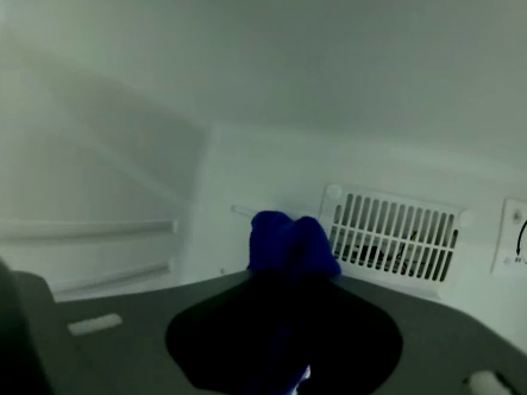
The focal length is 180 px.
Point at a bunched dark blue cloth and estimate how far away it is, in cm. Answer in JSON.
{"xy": [289, 243], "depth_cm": 10.3}
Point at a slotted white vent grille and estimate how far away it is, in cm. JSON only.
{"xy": [394, 234], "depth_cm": 10.7}
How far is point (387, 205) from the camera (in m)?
0.110
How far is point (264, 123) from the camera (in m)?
0.127
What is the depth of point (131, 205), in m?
0.107
